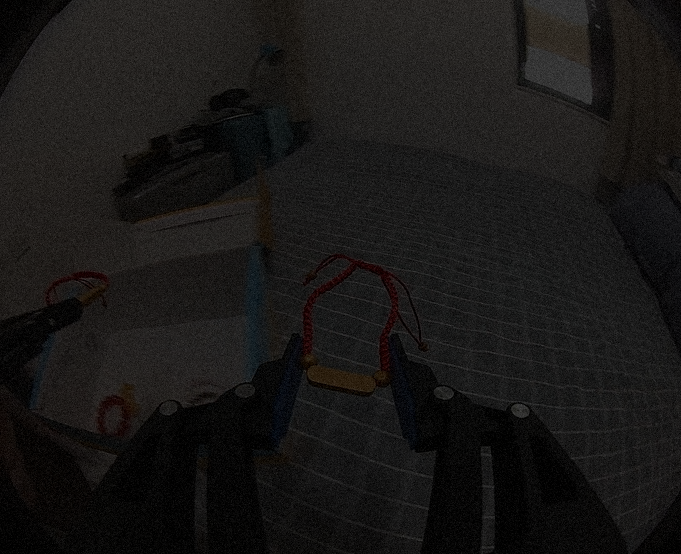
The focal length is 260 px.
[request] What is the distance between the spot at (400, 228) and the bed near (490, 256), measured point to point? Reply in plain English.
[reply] It's about 222 millimetres.
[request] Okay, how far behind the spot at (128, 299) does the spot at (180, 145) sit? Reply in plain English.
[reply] Depth difference is 433 millimetres.
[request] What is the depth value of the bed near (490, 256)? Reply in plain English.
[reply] I'd estimate 521 millimetres.
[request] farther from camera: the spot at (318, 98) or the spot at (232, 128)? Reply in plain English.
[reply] The spot at (318, 98) is farther.
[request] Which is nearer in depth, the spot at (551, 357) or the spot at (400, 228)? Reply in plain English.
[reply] The spot at (551, 357) is closer to the camera.
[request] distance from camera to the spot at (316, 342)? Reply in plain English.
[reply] 341 millimetres or so.
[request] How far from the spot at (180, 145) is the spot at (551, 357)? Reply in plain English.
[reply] Looks like 1187 millimetres.
